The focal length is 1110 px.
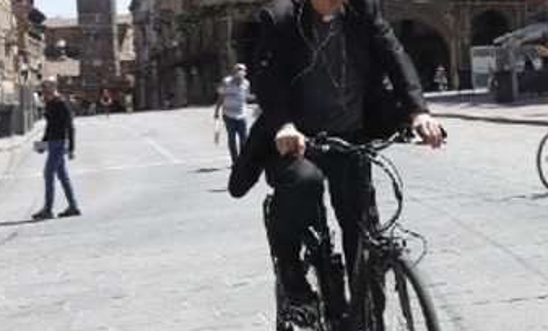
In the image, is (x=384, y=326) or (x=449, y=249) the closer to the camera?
(x=384, y=326)

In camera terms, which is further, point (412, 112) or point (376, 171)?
point (376, 171)

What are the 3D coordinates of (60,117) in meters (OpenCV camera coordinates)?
(-2.46, -0.55, 12.78)

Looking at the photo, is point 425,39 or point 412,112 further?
point 425,39

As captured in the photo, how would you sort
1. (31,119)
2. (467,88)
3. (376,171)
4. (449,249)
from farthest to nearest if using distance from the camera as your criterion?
(467,88), (31,119), (376,171), (449,249)

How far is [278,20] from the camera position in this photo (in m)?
4.07

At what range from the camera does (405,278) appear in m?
3.62

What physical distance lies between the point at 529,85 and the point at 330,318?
35.1 metres

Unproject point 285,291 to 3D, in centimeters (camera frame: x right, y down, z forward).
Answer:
(4, 49, 438)

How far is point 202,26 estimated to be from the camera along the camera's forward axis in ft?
247

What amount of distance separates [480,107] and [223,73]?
35.9 m

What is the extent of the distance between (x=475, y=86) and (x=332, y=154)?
47.4 m

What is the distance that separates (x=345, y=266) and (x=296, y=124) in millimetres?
579

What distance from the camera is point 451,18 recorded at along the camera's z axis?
65.8 meters

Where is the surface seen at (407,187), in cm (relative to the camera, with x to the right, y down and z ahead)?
(154, 25, 1285)

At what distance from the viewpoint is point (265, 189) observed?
13.9 m

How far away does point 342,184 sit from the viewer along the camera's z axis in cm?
411

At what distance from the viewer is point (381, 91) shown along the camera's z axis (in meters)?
4.22

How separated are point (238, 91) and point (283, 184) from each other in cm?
1228

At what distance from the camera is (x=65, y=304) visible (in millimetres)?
6870

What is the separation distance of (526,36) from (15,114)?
17.3 m

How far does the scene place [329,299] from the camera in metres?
4.17

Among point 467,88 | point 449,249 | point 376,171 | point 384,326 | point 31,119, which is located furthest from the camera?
point 467,88
